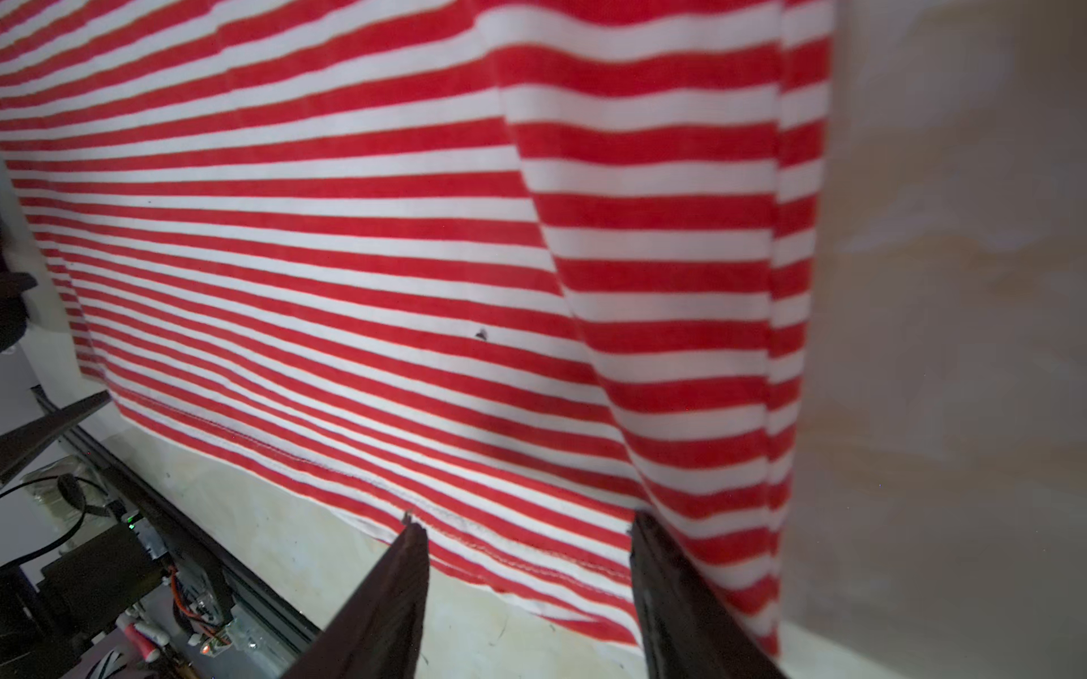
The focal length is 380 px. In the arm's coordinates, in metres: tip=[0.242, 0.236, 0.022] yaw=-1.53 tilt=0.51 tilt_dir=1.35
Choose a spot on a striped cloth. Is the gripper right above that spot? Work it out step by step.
Striped cloth: at (428, 241)
Where the gripper would land: (560, 504)
Gap right in the image: about -0.033 m
Gap up in the image: about 0.066 m
Image right, in the arm's axes = (cos(yaw), sin(yaw)) = (cos(-1.53), sin(-1.53)) = (0.041, -0.999)
Image up, in the arm's axes = (-sin(yaw), cos(yaw)) = (0.999, 0.041)
Move = gap right * image right + gap up * image up = -0.033 * (0.041, -0.999) + 0.066 * (0.999, 0.041) = (0.065, 0.036) m
Goal = tip + move = (0.242, 0.236) + (0.065, 0.036) = (0.307, 0.272) m
Distance to move = sqrt(0.065^2 + 0.036^2) = 0.074 m
Lined up (within 0.02 m)? 0.074 >= 0.02, so no
